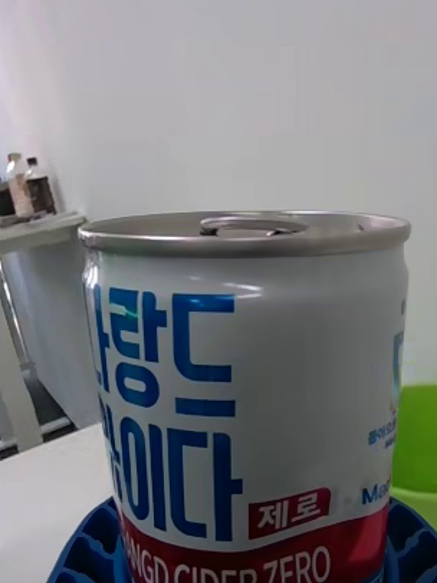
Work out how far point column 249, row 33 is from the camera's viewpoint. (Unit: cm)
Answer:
78.5
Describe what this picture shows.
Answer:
A white can with blue Korean lettering and a red band stands in front of a plain pale wall, with blue parts beside its base, a bright green object at the right and bottles on a white surface at the left.
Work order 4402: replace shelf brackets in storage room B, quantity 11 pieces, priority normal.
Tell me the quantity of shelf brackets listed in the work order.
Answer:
The work order lists 11 pieces.
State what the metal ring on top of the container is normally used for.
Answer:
pulling the lid open
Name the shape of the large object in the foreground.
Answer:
a cylinder
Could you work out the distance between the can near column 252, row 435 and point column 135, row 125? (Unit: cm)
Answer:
118.6
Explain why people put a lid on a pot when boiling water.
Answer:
A lid traps the heat so the water boils faster.
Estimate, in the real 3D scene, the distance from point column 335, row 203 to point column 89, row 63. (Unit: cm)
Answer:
85.0
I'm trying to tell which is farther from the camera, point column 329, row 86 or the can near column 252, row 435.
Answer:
point column 329, row 86
